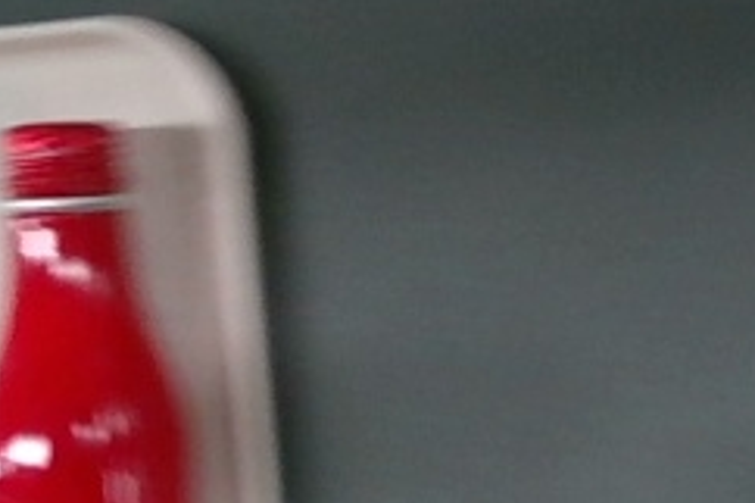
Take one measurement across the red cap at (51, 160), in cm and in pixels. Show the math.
Real span ≈ 2.6 cm
Endpoints: (4, 160), (116, 160)
Span in pixels = 116 − 4 = 112 px
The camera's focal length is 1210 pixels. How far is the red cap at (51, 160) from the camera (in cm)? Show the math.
Depth = focal length × real span / span in pixels = 1210 × 2.6 / 112 = 28.1 cm
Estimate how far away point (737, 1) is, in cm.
31.1
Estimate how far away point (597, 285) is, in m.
0.315
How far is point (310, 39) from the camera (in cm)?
32.0
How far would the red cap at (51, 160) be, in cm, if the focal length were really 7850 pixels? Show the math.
Depth = focal length × real span / span in pixels = 7850 × 2.6 / 112 = 182.2 cm
